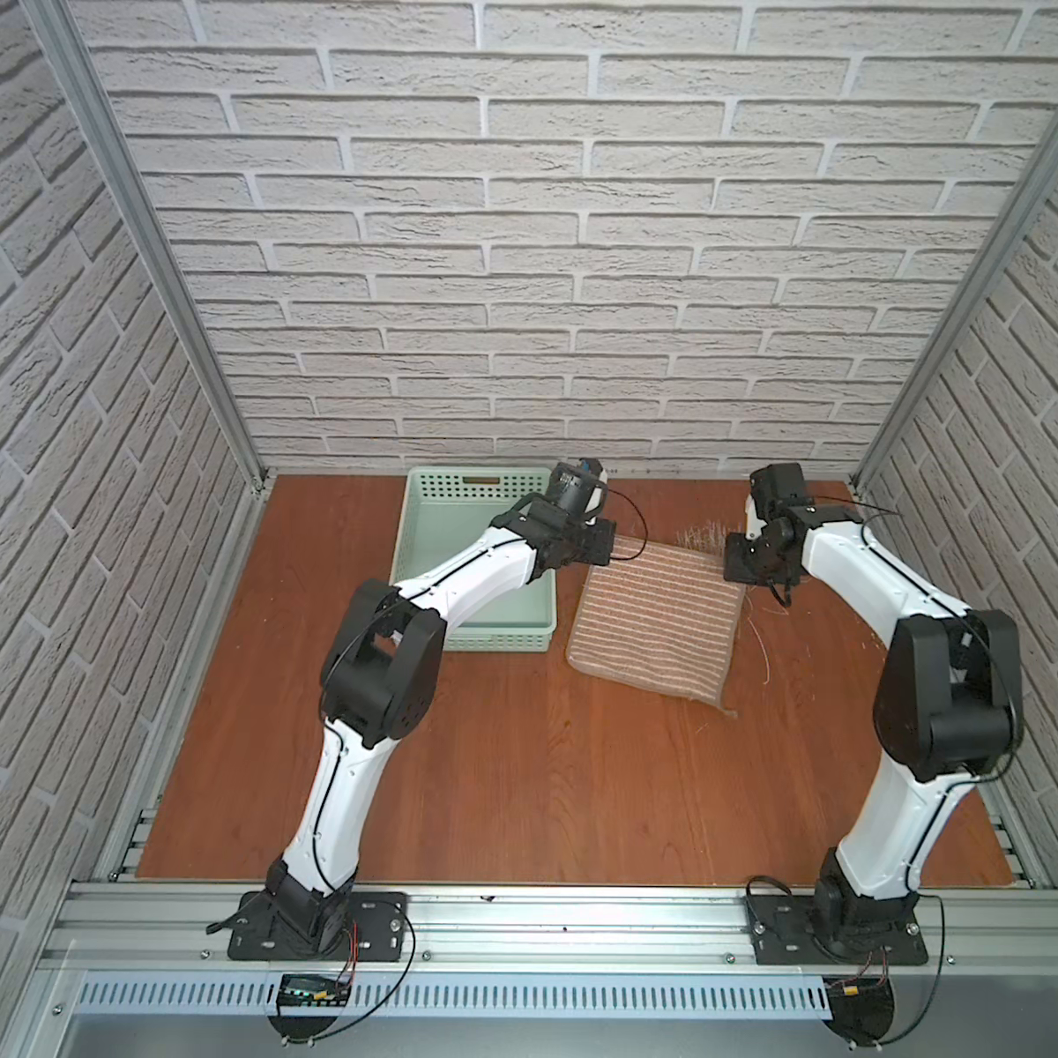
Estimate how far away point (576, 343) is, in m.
1.056
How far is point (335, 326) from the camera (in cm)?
102.9
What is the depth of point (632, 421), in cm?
117.4
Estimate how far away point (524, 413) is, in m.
1.161
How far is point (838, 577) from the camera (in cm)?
65.0
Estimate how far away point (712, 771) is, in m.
0.881
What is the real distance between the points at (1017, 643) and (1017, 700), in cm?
4.7
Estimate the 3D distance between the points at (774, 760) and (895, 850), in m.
0.294
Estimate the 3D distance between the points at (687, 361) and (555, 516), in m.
0.461
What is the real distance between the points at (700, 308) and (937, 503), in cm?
51.2
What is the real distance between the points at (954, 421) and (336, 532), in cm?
104.7
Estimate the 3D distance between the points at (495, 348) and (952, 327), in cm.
71.6
